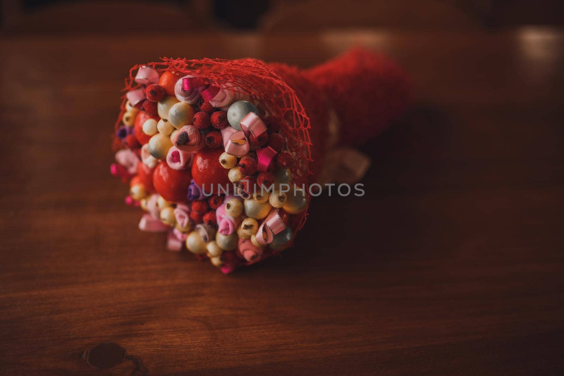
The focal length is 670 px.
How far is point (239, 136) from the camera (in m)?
0.466
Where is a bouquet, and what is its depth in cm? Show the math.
Pixel: (246, 145)
Endpoints: (131, 184), (408, 92)
Size in pixels = √((408 − 131)² + (184 − 92)²) = 292 px
True size ≈ 22.1 cm
Depth = focal length × true size / size in pixels = 670 × 22.1 / 292 = 50.7 cm
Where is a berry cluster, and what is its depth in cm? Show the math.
Pixel: (206, 169)
Endpoints: (136, 76), (279, 249)
Size in pixels = √((279 − 136)² + (249 − 76)²) = 224 px
True size ≈ 16.4 cm
Depth = focal length × true size / size in pixels = 670 × 16.4 / 224 = 49.1 cm
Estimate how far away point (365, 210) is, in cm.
60.7
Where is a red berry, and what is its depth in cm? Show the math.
Pixel: (210, 170)
Endpoints: (201, 149), (218, 193)
Size in pixels = √((218 − 201)² + (193 − 149)²) = 47 px
True size ≈ 3.4 cm
Depth = focal length × true size / size in pixels = 670 × 3.4 / 47 = 48.5 cm
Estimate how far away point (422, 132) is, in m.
0.709
